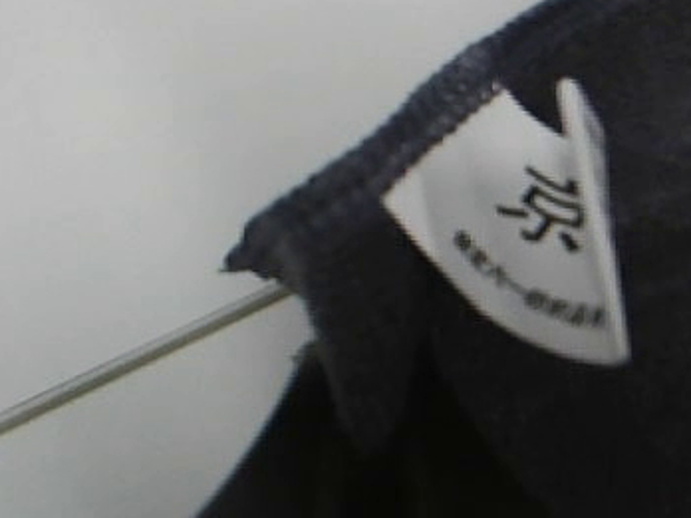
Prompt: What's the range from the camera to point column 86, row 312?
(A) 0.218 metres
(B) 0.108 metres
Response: (A)

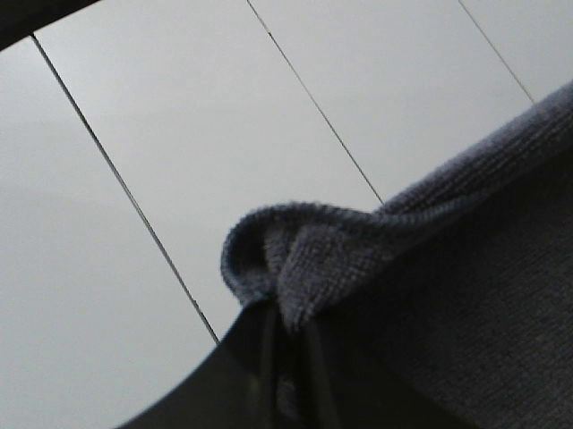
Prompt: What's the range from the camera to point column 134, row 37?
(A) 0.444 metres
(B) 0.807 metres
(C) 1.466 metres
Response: (B)

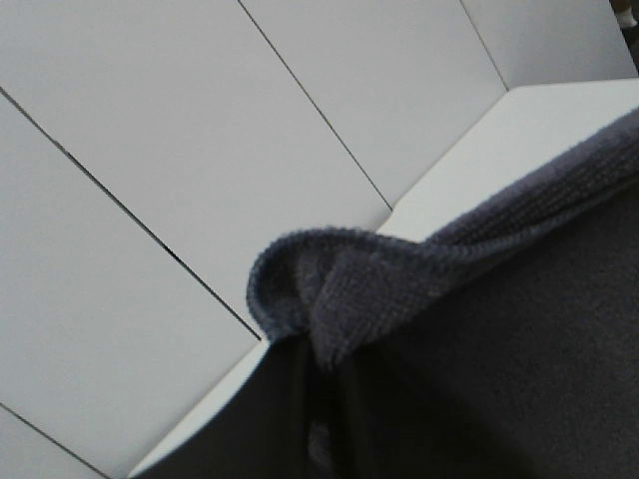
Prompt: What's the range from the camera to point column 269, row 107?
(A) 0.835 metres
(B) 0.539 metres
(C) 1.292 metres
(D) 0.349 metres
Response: (A)

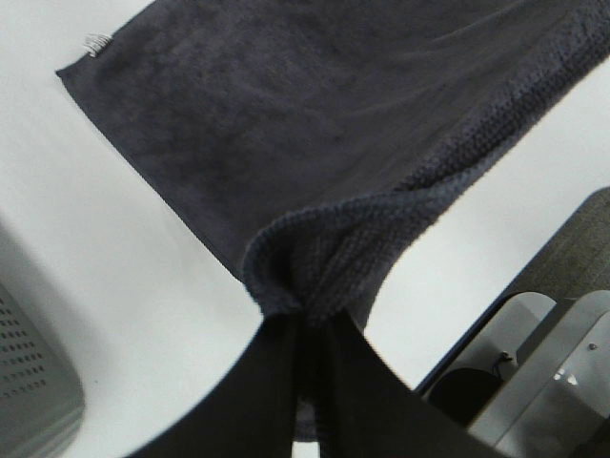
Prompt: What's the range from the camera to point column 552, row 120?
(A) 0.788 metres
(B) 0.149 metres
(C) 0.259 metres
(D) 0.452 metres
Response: (D)

